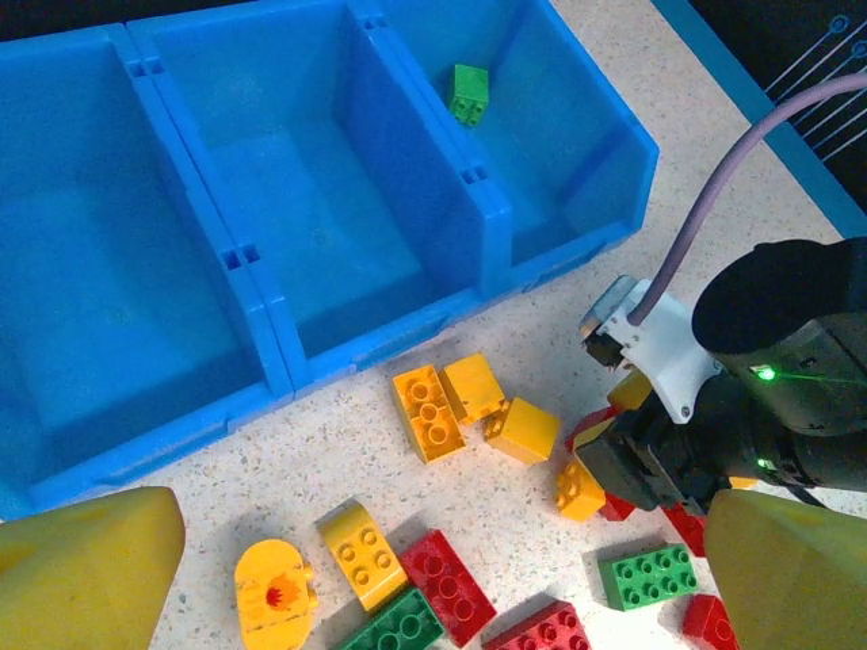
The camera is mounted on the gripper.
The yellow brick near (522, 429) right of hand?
Yes.
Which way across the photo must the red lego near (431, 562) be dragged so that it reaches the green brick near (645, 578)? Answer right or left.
right
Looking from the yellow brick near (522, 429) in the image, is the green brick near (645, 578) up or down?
down
